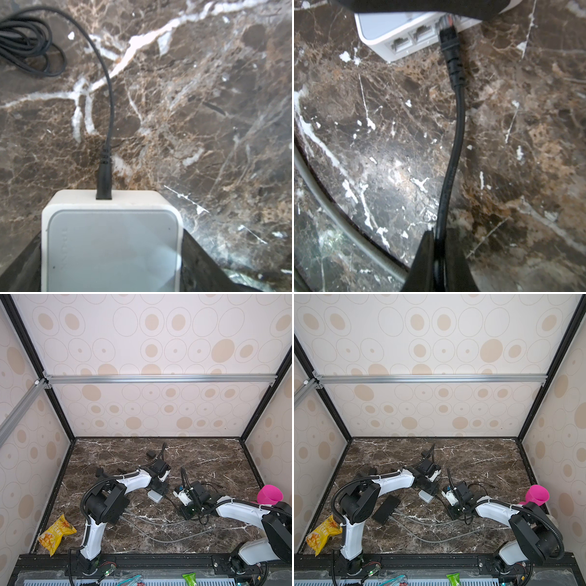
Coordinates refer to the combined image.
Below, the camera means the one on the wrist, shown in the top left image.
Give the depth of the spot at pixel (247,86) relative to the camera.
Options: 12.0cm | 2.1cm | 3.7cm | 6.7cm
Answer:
12.0cm
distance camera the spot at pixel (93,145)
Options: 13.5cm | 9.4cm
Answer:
9.4cm
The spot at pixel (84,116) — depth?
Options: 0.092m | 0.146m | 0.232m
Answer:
0.092m
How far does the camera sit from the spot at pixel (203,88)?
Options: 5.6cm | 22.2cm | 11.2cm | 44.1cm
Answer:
11.2cm
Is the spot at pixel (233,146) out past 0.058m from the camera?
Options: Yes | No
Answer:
Yes
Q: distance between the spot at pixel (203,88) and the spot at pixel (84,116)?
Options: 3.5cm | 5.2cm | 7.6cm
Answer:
7.6cm
